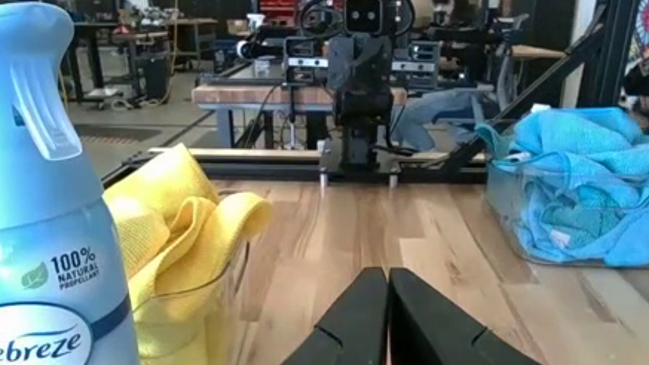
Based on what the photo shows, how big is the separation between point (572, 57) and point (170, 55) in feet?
18.320

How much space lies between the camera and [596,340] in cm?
37.4

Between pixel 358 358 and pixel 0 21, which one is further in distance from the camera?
pixel 0 21

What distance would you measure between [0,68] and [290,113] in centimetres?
174.1

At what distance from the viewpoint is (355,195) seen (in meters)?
0.708

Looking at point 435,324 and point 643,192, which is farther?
point 643,192

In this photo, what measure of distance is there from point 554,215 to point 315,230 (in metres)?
0.270

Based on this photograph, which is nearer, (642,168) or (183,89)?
(642,168)

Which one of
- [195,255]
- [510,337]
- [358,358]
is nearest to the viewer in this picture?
[358,358]

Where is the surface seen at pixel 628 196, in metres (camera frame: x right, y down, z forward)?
(0.300, 0.014, 0.458)

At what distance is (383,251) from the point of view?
531mm

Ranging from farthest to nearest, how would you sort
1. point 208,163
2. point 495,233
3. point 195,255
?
point 208,163
point 495,233
point 195,255

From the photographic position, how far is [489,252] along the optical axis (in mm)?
524

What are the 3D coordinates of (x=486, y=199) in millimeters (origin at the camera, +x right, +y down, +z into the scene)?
(231, 25, 674)

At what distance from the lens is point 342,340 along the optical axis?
2.73 inches

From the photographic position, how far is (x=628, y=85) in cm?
69.2

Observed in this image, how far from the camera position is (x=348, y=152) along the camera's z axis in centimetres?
75.9

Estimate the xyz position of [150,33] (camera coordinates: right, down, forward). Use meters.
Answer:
(-1.927, -1.653, 5.521)

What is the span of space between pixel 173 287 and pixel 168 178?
0.117 m

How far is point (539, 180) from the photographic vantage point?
49.1 cm

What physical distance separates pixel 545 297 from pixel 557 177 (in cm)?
12.2

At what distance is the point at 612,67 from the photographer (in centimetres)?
67.9

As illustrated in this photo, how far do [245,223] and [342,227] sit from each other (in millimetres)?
280
